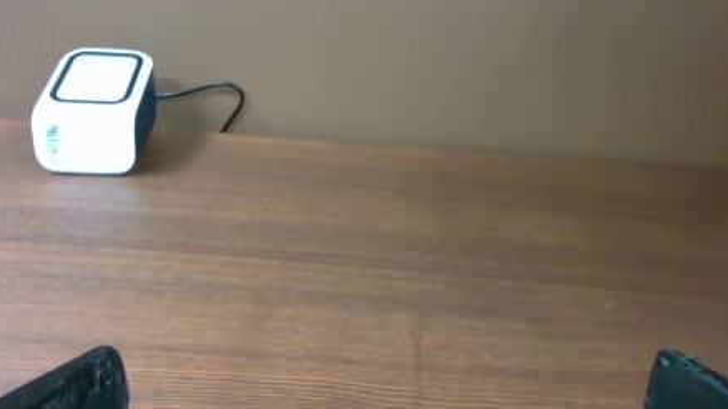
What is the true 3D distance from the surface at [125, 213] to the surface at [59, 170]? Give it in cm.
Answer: 10.2
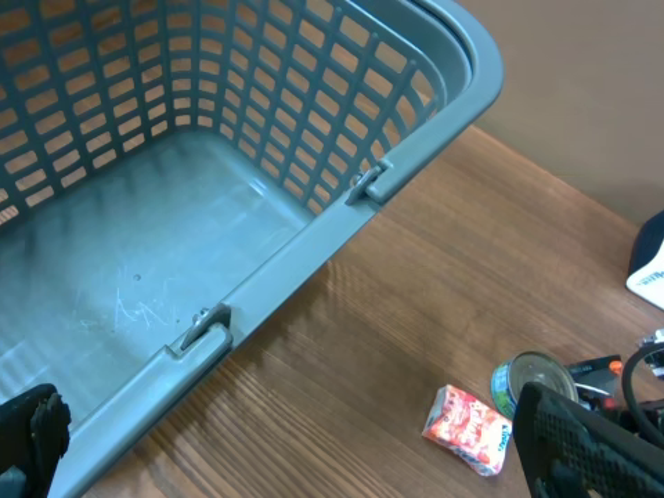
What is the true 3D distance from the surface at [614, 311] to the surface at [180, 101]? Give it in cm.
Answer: 57.1
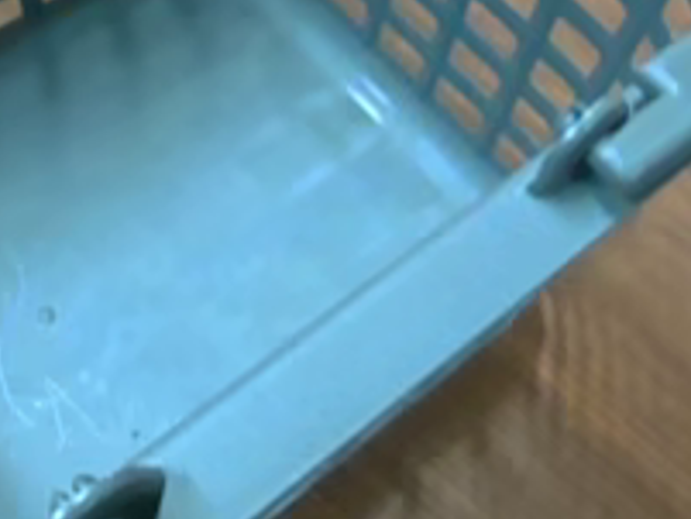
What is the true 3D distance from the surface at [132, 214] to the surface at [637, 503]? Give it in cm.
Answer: 22.8
